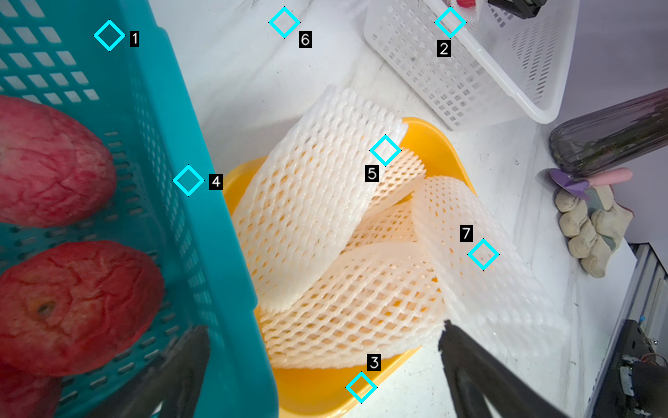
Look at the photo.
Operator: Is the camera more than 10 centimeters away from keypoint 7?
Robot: yes
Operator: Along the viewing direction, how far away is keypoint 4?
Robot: 10.8 centimeters
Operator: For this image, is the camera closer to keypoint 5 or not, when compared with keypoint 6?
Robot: yes
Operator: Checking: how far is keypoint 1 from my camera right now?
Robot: 14.4 centimeters
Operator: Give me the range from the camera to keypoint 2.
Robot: 22.1 centimeters
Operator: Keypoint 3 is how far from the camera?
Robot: 15.3 centimeters
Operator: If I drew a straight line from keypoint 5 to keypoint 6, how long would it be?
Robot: 24.0 centimeters
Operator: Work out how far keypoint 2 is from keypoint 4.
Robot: 26.1 centimeters
